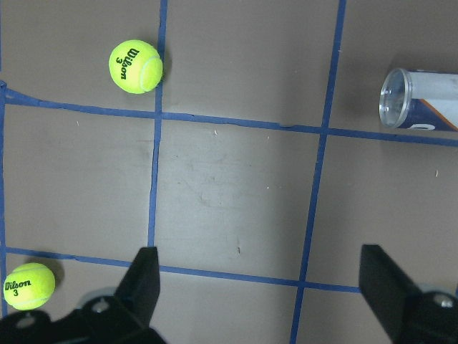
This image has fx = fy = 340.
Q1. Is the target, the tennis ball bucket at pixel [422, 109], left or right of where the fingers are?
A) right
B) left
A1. A

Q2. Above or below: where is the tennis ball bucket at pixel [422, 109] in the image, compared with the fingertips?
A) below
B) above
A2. B

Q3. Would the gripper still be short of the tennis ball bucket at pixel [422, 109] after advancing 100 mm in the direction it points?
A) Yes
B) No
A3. A

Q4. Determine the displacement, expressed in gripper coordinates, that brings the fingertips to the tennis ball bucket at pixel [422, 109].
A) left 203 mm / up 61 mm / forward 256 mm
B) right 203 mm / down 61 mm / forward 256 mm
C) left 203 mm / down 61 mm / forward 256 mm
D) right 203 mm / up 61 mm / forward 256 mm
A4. D

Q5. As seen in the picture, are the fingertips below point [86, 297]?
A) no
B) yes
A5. A

